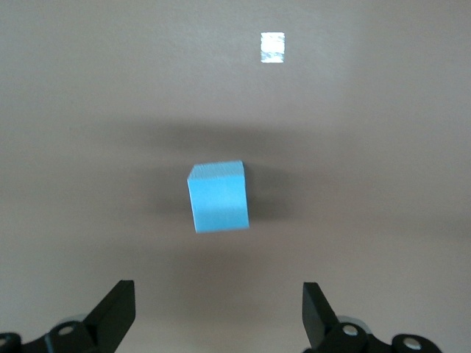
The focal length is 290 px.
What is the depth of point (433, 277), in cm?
40.7
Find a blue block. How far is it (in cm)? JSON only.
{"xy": [216, 184], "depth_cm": 29.2}
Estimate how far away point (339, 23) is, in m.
0.302
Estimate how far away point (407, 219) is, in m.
0.378
